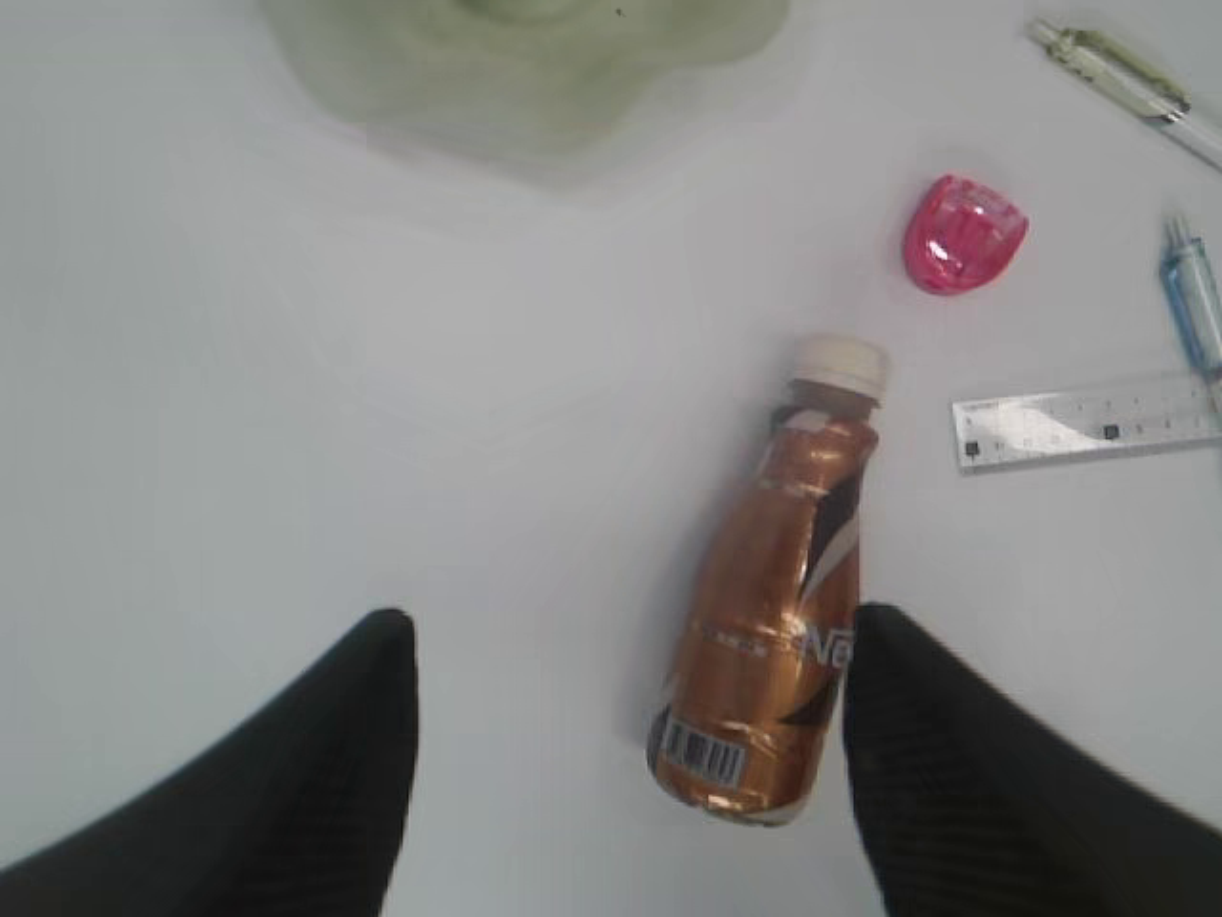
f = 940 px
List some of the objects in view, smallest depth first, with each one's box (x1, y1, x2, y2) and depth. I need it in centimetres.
1. brown bottle: [647, 334, 888, 825]; 30.1 cm
2. pink correction tape: [903, 176, 1029, 296]; 34.0 cm
3. clear plastic ruler: [953, 374, 1222, 474]; 35.0 cm

